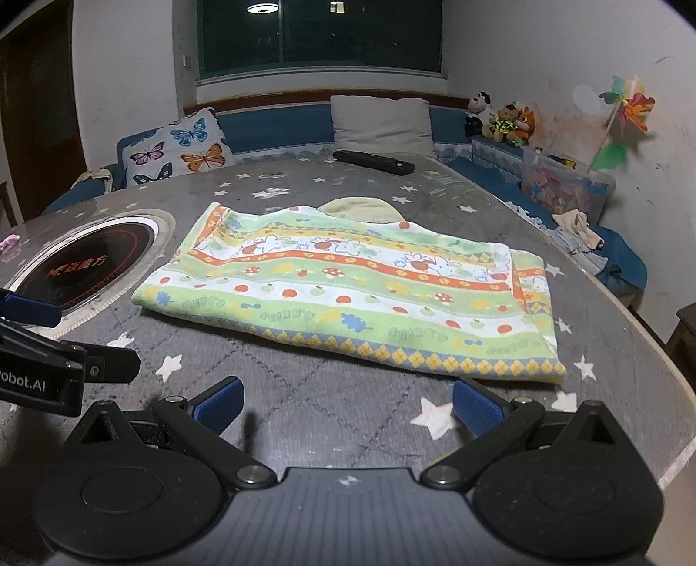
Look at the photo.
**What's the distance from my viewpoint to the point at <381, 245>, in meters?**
Relative to the camera, the point at <381, 245> sits at a depth of 0.260m.

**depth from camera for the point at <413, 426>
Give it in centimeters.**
Along the camera's viewing axis, the point at <413, 426> is 15.5cm out.

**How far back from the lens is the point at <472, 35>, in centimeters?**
The z-distance from the camera to the point at <472, 35> is 166.8cm.

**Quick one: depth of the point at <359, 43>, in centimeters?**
The z-distance from the camera to the point at <359, 43> is 203.9cm.

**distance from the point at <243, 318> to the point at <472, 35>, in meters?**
A straight line from the point at <243, 318> to the point at <472, 35> would be 2.672m long.

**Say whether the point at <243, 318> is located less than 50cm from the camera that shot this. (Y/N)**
Y

